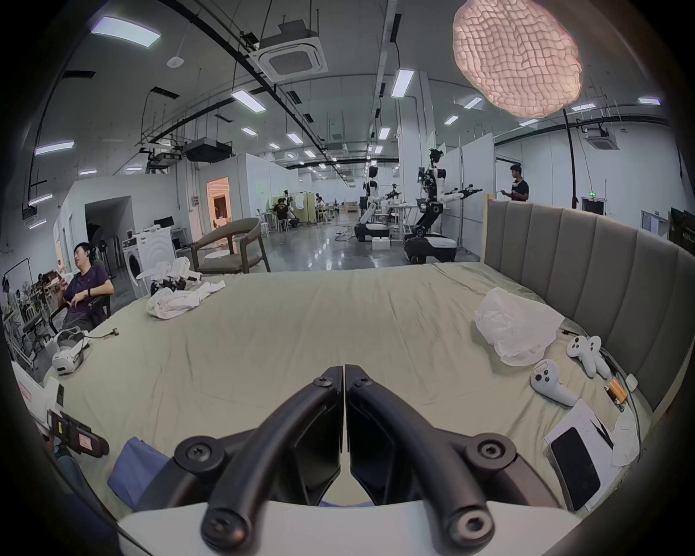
please estimate depth for the point at (273, 356)
1: 871 millimeters
2: 449 millimeters
-> 2
State how much farther from the camera the point at (223, 190) is than the point at (356, 318).
1: 2140 millimeters
2: 3447 millimeters
3: 5553 millimeters
4: 8944 millimeters
-> 3
Say which is nearer to the lens: the point at (169, 321) or the point at (222, 270).
1: the point at (222, 270)
2: the point at (169, 321)
-> 2
In this photo, does the point at (226, 358) lie less than 210 millimeters from the point the shot was taken from?
1: Yes
2: No
-> 2
Checking: how far is the point at (189, 336) from my camera right now?
1: 2131 millimeters
2: 1042 millimeters
3: 509 millimeters
-> 3
